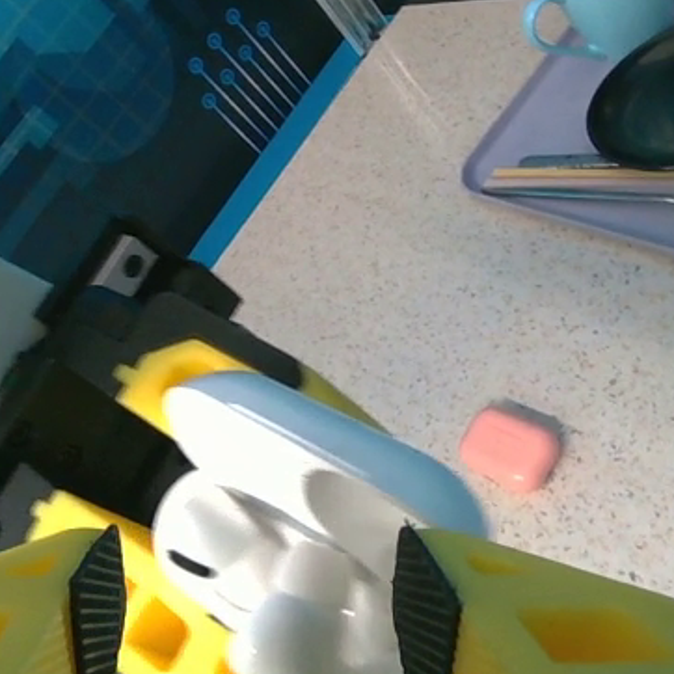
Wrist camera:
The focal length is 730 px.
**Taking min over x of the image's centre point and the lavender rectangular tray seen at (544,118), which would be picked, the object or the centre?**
The centre

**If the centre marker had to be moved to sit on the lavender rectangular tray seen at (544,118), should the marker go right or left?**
Right

